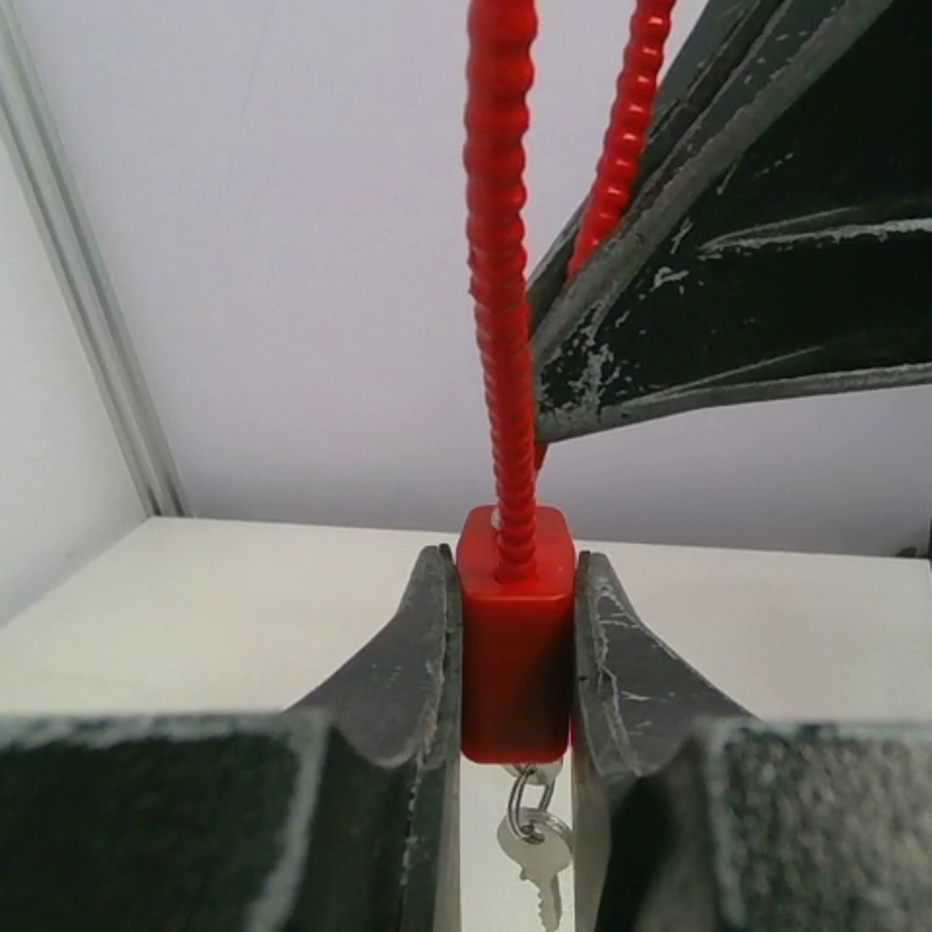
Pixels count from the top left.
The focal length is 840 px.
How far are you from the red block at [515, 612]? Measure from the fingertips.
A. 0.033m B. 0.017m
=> A. 0.033m
